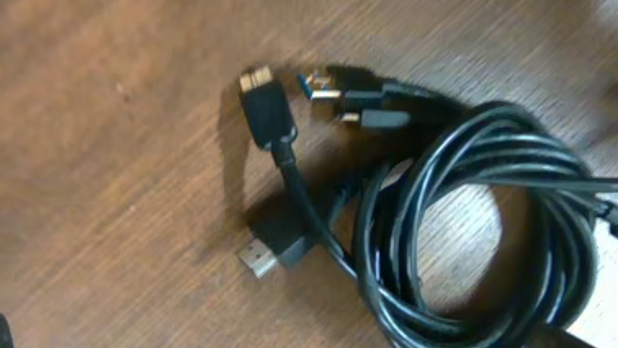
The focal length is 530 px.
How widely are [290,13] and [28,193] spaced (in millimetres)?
110

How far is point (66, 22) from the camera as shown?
0.552 feet

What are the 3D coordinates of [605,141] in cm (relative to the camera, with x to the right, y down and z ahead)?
(13.3, -1.5, 24.5)

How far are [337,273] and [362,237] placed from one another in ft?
0.125

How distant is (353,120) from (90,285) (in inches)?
4.32

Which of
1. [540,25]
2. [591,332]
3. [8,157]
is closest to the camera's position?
[8,157]

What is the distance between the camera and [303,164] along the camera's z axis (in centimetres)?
20.0

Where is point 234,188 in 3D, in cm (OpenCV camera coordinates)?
(-2.7, 0.5, 19.3)

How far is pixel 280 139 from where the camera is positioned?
0.597 feet

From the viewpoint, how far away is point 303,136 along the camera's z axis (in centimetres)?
19.9

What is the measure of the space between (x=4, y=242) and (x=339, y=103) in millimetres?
123

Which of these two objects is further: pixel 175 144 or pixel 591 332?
pixel 591 332

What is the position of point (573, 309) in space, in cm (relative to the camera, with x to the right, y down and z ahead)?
(10.6, 5.5, 22.1)

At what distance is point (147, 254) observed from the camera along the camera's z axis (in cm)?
18.6

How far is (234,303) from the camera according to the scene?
0.652 ft

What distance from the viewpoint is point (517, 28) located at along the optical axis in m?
0.223

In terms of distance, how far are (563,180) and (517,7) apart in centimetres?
7.4

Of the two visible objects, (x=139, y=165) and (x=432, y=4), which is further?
(x=432, y=4)

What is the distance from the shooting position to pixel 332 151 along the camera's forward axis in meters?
0.203

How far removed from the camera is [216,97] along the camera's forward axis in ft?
0.613

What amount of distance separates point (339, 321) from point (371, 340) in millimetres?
18

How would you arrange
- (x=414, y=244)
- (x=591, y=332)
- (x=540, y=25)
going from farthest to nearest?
(x=591, y=332) > (x=540, y=25) > (x=414, y=244)

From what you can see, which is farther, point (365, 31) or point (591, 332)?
point (591, 332)
